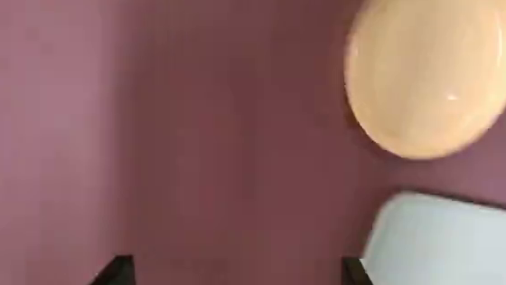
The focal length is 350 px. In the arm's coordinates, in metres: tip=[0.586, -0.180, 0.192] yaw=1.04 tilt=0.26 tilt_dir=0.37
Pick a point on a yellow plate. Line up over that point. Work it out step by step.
Yellow plate: pixel (435, 45)
Where the gripper would land: (211, 143)
Offset right in the image: about 0.227 m
Offset up in the image: about 0.090 m
Image right, in the arm's axes = (cos(yaw), sin(yaw)) = (cos(1.04), sin(1.04)) = (0.506, 0.862)
Image up, in the arm's axes = (-sin(yaw), cos(yaw)) = (-0.862, 0.506)
Move = offset right * image right + offset up * image up = 0.227 * (0.506, 0.862) + 0.090 * (-0.862, 0.506) = (0.037, 0.241) m
Target = tip + move = (0.586, -0.180) + (0.037, 0.241) = (0.623, 0.061) m
Distance to move = sqrt(0.037^2 + 0.241^2) = 0.244 m
Already lined up (within 0.02 m)? 0.244 >= 0.02, so no
